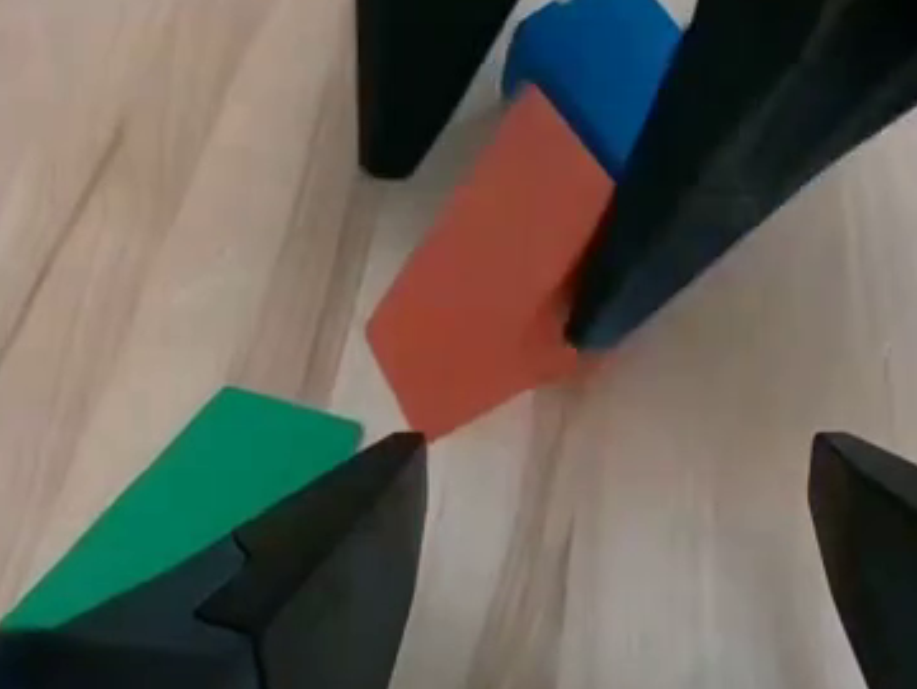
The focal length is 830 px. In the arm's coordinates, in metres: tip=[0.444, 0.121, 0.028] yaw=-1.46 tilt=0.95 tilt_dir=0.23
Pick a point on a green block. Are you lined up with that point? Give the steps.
Green block: pixel (262, 443)
Where the gripper would land, going straight down: (634, 534)
Error right in the image ~ -0.064 m
Error up in the image ~ 0.016 m
Image right, in the arm's axes = (cos(yaw), sin(yaw)) = (cos(-1.46), sin(-1.46)) = (0.111, -0.994)
Image up, in the arm's axes = (-sin(yaw), cos(yaw)) = (0.994, 0.111)
Move = error right * image right + error up * image up = -0.064 * (0.111, -0.994) + 0.016 * (0.994, 0.111) = (0.009, 0.065) m
New position = tip + move = (0.444, 0.121) + (0.009, 0.065) = (0.453, 0.186) m
Length of the move = sqrt(0.009**2 + 0.065**2) = 0.066 m
Lined up (within 0.02 m)? 0.066 >= 0.02, so no
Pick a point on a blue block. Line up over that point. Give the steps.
Blue block: pixel (595, 41)
Where the gripper would land, going straight down: (634, 534)
Error right in the image ~ -0.001 m
Error up in the image ~ 0.086 m
Image right, in the arm's axes = (cos(yaw), sin(yaw)) = (cos(-1.46), sin(-1.46)) = (0.111, -0.994)
Image up, in the arm's axes = (-sin(yaw), cos(yaw)) = (0.994, 0.111)
Move = error right * image right + error up * image up = -0.001 * (0.111, -0.994) + 0.086 * (0.994, 0.111) = (0.085, 0.011) m
New position = tip + move = (0.444, 0.121) + (0.085, 0.011) = (0.529, 0.132) m
Length of the move = sqrt(0.085**2 + 0.011**2) = 0.086 m
Already lined up (within 0.02 m)? 0.086 >= 0.02, so no
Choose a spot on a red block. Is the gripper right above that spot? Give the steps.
Red block: pixel (466, 329)
Where the gripper would land, going straight down: (634, 534)
Error right in the image ~ -0.026 m
Error up in the image ~ 0.031 m
Image right, in the arm's axes = (cos(yaw), sin(yaw)) = (cos(-1.46), sin(-1.46)) = (0.111, -0.994)
Image up, in the arm's axes = (-sin(yaw), cos(yaw)) = (0.994, 0.111)
Move = error right * image right + error up * image up = -0.026 * (0.111, -0.994) + 0.031 * (0.994, 0.111) = (0.028, 0.029) m
New position = tip + move = (0.444, 0.121) + (0.028, 0.029) = (0.472, 0.150) m
Length of the move = sqrt(0.028**2 + 0.029**2) = 0.040 m
Lined up (within 0.02 m)? 0.040 >= 0.02, so no
